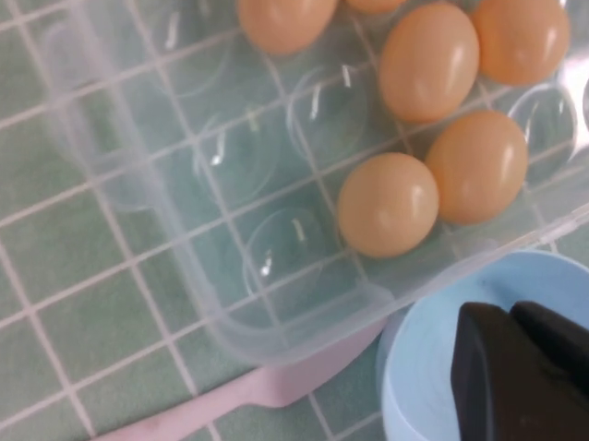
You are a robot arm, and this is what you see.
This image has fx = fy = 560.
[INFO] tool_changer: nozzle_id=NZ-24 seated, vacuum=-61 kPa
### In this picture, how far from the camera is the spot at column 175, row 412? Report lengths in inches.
about 10 inches

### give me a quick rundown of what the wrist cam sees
A clear plastic egg tray, partly filled with brown eggs, sits on a green tiled surface with pale grout lines. A light blue round container is at the lower right with dark gripper fingers over it, and a pink utensil-like handle pokes out from beneath the tray.

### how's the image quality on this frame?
It's a bit soft and blurry, but bright enough to make out the main objects.

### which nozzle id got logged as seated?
NZ-24

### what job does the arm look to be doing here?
Probably moving eggs to or from the tray

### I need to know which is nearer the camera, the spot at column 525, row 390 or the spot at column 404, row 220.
the spot at column 525, row 390

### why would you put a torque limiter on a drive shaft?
It slips or disengages on overload so the motor, gearbox and other parts don't get damaged.

